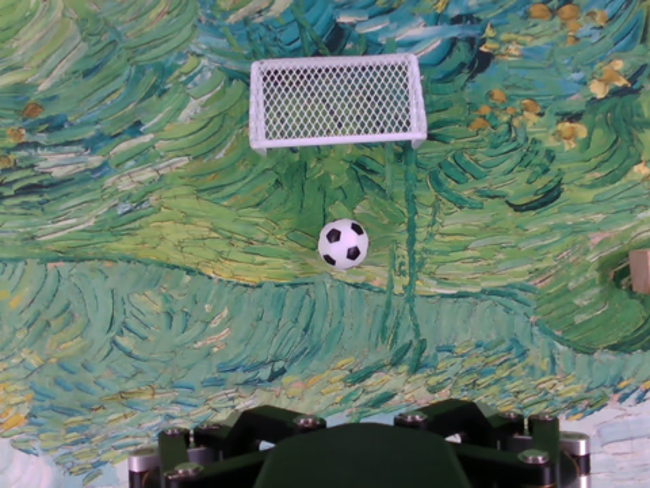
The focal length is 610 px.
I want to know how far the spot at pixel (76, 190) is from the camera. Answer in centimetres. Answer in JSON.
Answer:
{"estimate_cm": 45.5}
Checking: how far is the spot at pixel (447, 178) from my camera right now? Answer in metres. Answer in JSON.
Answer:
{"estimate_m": 0.442}
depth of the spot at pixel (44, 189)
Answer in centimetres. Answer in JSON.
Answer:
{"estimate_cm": 45.7}
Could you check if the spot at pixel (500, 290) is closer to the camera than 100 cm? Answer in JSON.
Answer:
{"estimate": true}
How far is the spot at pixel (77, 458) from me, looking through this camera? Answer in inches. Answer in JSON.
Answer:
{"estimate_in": 18.0}
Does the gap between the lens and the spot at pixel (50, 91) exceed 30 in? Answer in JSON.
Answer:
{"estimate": false}
